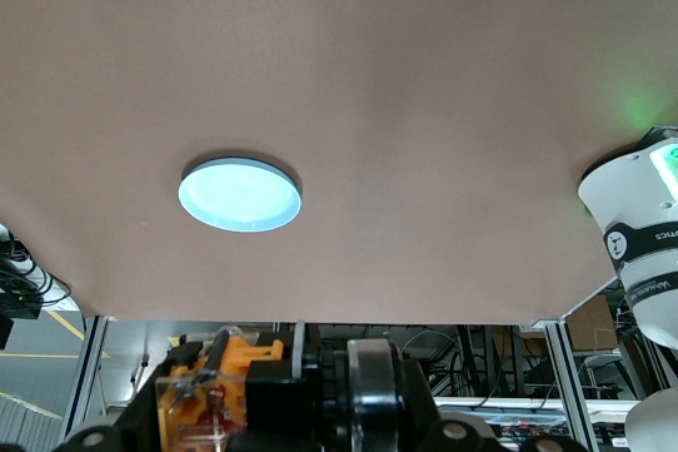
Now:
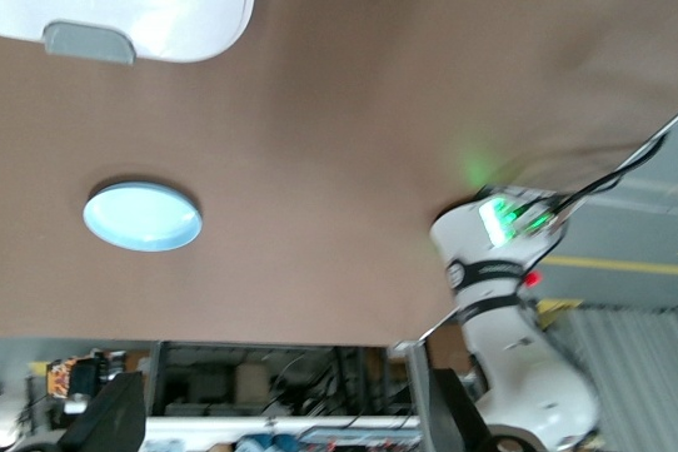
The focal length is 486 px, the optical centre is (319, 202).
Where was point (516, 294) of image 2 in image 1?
out of view
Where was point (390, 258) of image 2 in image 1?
[525, 226]
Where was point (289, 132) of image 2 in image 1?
[393, 80]
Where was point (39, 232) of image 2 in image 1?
[141, 218]
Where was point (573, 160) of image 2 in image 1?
out of view
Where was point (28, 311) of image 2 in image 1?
[146, 296]
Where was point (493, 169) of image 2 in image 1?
[663, 107]
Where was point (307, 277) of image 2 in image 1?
[425, 252]
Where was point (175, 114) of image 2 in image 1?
[258, 74]
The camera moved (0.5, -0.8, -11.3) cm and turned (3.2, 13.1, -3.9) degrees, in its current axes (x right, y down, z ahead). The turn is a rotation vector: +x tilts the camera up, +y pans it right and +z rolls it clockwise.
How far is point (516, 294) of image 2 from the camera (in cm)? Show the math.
In image 1: out of view, so can't triangulate
Depth by eye ≈ 75.8 cm
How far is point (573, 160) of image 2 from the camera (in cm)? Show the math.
In image 1: out of view, so can't triangulate
Depth by eye ≈ 79.5 cm
